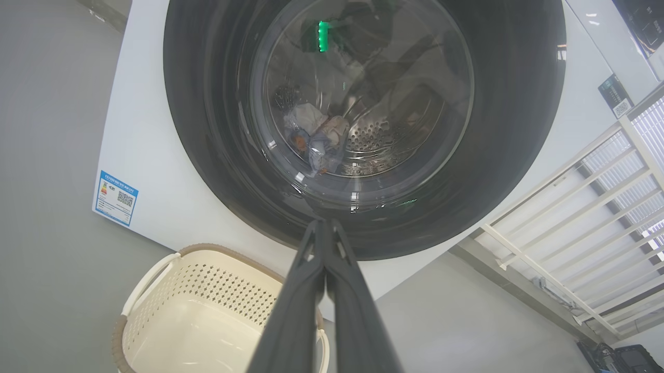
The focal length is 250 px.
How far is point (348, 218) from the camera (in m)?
0.418
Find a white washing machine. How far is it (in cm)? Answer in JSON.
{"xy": [437, 73], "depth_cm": 32.8}
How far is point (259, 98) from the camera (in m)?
0.356
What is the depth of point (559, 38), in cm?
25.1
